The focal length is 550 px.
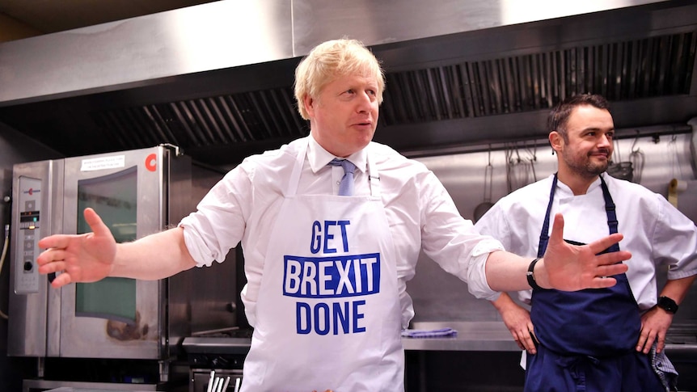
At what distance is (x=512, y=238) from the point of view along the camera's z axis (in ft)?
7.45

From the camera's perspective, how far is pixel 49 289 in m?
3.15

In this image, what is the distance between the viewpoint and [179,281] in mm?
3029

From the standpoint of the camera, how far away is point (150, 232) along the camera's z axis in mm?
2957

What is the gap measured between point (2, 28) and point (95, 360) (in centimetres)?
231

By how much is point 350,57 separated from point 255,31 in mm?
1448

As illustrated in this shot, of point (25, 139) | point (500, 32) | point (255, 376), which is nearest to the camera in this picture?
point (255, 376)

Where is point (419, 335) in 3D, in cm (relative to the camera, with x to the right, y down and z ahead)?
(35, 70, 273)

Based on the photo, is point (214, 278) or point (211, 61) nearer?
point (211, 61)

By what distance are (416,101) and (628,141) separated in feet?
4.06

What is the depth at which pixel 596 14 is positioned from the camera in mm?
2326

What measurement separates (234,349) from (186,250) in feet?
4.68

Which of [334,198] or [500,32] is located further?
[500,32]

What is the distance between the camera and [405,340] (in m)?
2.65

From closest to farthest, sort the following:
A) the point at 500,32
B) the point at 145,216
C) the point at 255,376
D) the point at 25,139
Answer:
the point at 255,376 → the point at 500,32 → the point at 145,216 → the point at 25,139

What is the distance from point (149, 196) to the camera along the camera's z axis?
9.75 feet

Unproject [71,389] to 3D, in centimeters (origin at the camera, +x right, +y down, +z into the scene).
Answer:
(-94, 66, 186)

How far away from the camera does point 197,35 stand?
9.53ft

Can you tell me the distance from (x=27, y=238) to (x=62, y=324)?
0.58 m

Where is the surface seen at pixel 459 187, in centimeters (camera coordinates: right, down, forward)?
(69, -5, 340)

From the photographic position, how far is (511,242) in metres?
2.28

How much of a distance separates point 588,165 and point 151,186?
218 centimetres

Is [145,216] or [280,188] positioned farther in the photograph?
[145,216]
